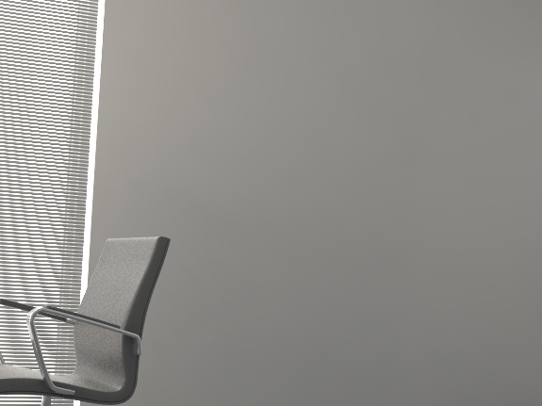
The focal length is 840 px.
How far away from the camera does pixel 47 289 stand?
450cm

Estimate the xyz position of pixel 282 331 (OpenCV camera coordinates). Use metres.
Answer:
(0.07, 0.75, 4.86)

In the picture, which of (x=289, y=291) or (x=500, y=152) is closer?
(x=289, y=291)

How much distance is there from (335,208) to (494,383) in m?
1.57

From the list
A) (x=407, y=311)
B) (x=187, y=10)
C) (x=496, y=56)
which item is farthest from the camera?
(x=496, y=56)

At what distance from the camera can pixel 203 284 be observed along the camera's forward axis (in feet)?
15.5

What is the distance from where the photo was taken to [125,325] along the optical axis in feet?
9.46

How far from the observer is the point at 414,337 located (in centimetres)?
516

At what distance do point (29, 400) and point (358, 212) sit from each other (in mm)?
2194

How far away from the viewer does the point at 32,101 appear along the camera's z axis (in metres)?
4.54

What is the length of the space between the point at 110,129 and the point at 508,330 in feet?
9.26

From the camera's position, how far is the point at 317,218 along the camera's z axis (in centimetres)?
499

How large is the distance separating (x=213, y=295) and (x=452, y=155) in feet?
5.89

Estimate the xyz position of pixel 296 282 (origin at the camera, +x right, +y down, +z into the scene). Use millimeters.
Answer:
(150, 468, 4917)

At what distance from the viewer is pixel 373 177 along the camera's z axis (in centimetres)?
514

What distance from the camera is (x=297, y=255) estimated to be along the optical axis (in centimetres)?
493

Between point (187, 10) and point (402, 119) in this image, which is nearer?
point (187, 10)

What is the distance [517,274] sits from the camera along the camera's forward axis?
17.9 feet

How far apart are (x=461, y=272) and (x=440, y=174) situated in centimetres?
63

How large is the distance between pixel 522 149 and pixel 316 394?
211 cm

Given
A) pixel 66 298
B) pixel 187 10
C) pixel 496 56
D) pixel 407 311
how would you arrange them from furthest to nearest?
pixel 496 56 → pixel 407 311 → pixel 187 10 → pixel 66 298

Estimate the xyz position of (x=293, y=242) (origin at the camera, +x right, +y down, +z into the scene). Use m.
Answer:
(0.13, 0.23, 4.93)
